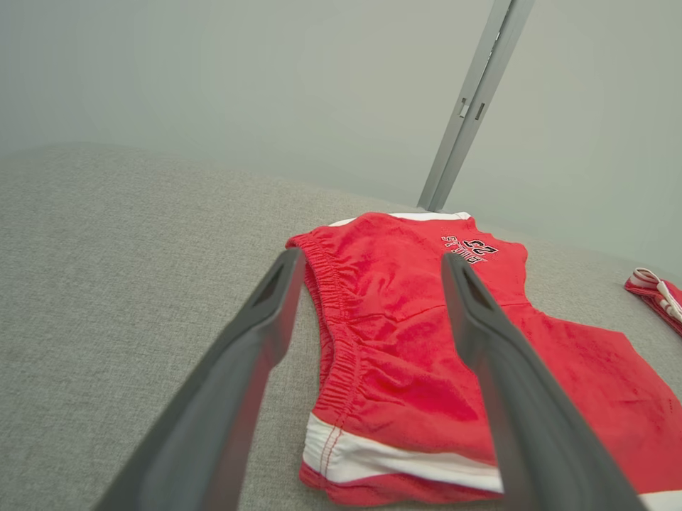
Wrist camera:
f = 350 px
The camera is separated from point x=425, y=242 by 0.344 metres.
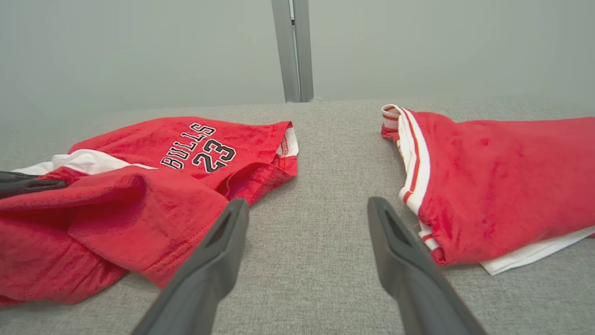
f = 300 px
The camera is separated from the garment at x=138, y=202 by 0.180 metres.
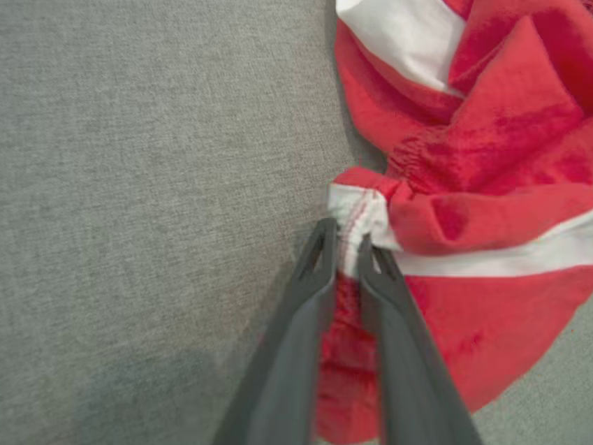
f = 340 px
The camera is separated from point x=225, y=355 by 0.115 metres.
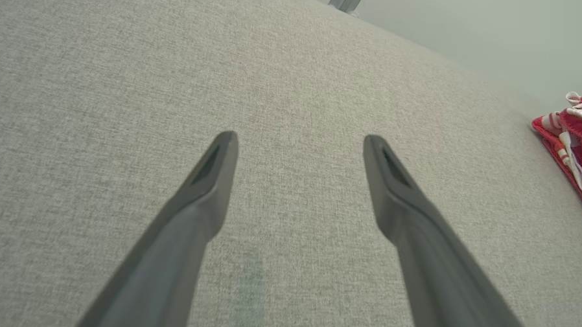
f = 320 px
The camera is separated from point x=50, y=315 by 0.114 metres.
